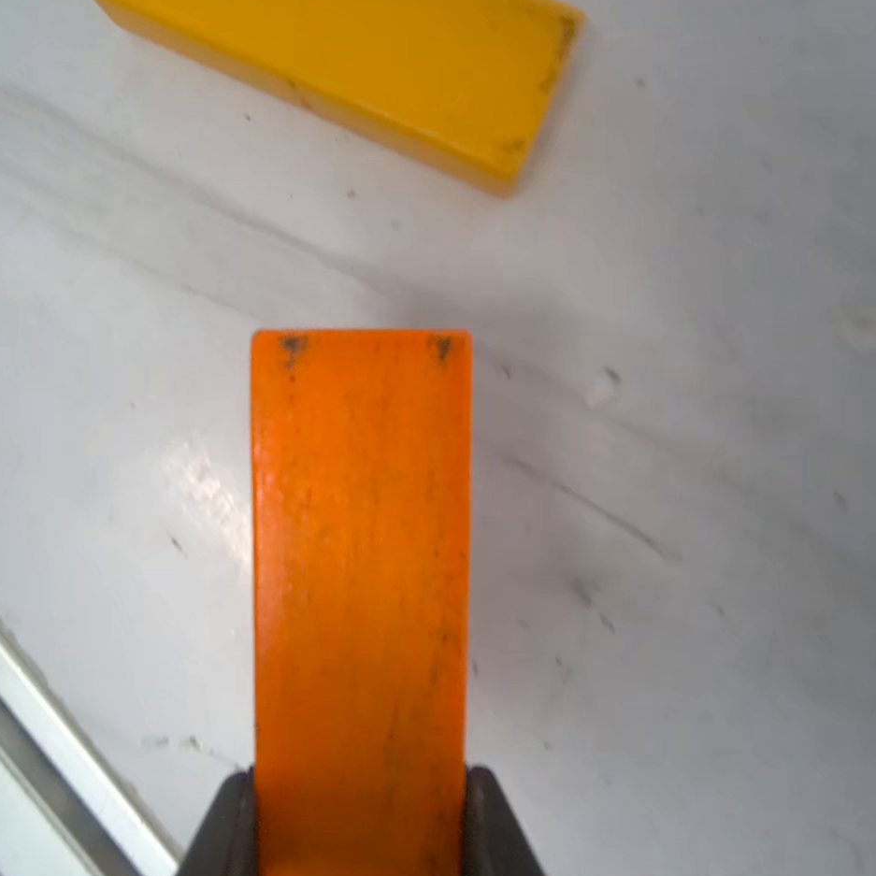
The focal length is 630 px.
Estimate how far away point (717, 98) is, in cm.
11.9
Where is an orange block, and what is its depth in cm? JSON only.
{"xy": [361, 398], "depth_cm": 7.7}
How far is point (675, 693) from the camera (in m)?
0.128
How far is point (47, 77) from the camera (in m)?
0.134
